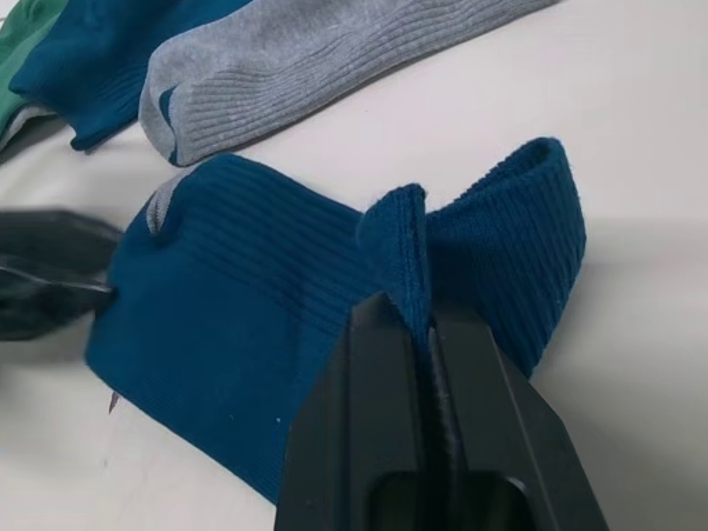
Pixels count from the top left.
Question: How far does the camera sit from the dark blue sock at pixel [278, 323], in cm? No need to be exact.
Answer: Depth: 14 centimetres.

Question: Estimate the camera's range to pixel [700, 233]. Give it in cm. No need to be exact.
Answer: It's 12 centimetres away.

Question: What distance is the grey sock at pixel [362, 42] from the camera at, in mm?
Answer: Maybe 194 millimetres.

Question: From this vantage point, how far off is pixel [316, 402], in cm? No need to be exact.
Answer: The camera is 7 centimetres from pixel [316, 402].

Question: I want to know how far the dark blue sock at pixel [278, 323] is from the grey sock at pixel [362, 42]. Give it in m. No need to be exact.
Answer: Best guess: 0.11 metres.

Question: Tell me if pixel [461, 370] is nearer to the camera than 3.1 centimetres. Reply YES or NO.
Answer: NO

